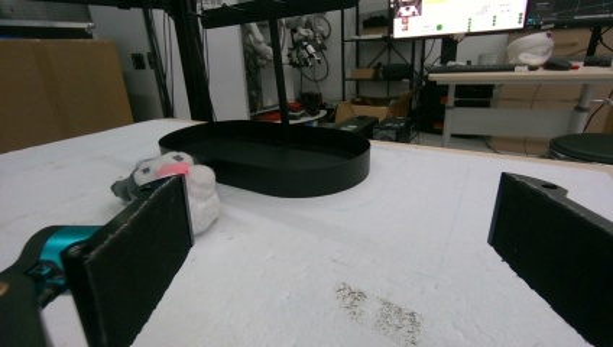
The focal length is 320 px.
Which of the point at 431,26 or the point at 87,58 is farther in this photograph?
the point at 87,58

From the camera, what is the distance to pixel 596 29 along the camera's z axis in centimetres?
136.8

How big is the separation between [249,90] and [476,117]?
2.151 metres

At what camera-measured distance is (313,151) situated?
0.431 meters

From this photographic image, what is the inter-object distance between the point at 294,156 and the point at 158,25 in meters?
1.595

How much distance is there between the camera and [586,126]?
1462 millimetres

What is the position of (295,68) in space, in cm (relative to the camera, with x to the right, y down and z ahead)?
(-12.5, -122.5, 369.3)

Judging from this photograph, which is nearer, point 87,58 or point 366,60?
point 87,58

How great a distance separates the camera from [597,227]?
6.0 cm

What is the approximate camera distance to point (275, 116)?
3045mm

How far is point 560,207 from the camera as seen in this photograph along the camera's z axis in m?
0.068

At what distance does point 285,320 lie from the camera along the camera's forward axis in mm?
167

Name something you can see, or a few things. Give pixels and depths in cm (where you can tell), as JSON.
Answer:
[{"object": "tray", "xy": [281, 165]}, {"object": "toy", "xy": [203, 198], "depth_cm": 23.6}]

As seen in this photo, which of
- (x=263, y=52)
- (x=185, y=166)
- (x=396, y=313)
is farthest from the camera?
(x=263, y=52)

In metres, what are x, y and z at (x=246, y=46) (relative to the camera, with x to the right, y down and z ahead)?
(-0.542, -1.141, 2.841)

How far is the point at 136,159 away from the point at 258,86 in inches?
114.96

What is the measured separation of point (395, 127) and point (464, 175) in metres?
1.500

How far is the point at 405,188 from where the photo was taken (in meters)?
0.311
